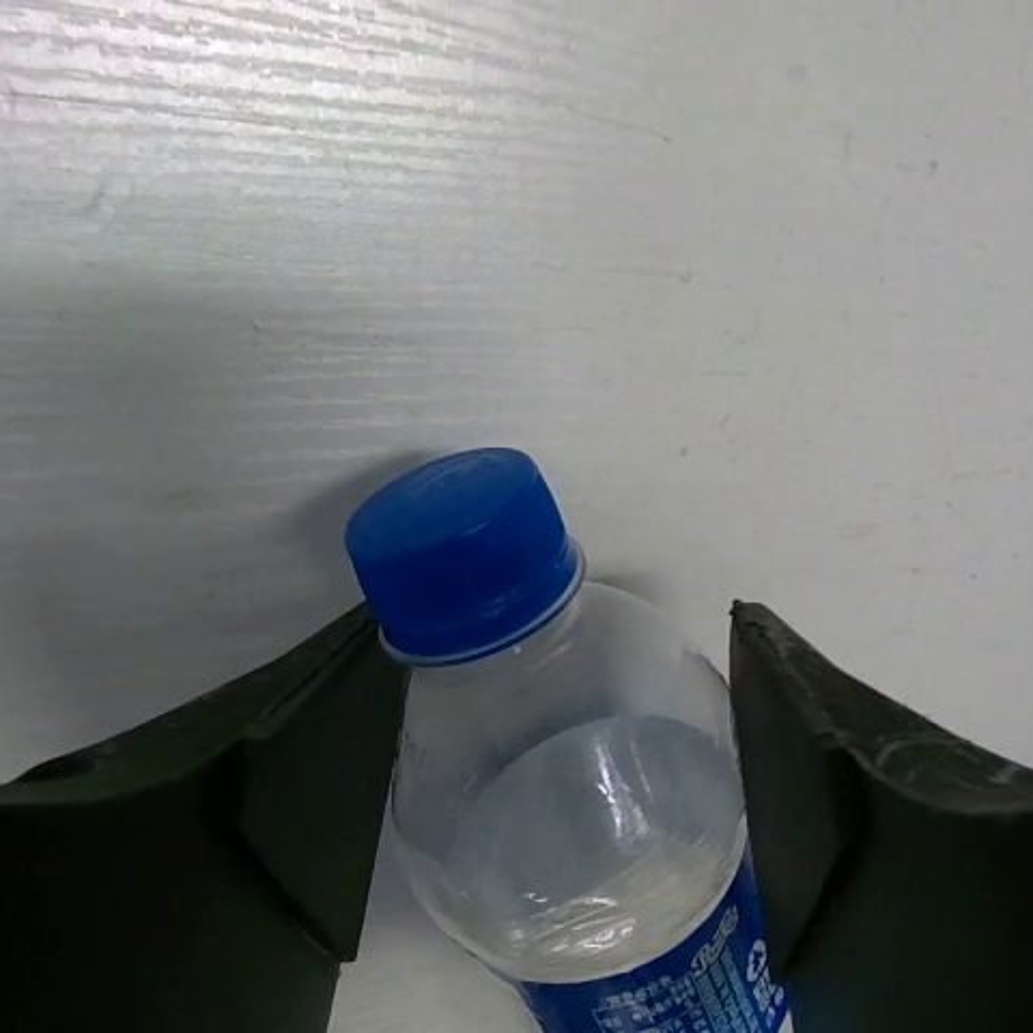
Q: How far into the scene is the blue cap, counting from the camera, in centimeters? Digits only.
A: 11.9
Q: I'm about to grab the blue cap. How wide is it, in centimeters? Digits only.
A: 3.1
